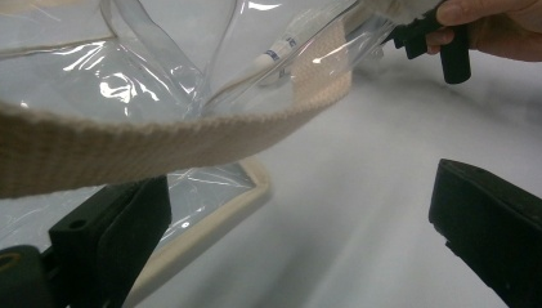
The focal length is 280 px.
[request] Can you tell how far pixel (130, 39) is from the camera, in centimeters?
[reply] About 28.3 cm
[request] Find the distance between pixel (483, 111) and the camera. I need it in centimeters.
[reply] About 28.3 cm
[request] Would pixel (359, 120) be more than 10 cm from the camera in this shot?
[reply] Yes
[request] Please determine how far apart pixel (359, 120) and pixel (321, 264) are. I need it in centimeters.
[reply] About 13.7 cm
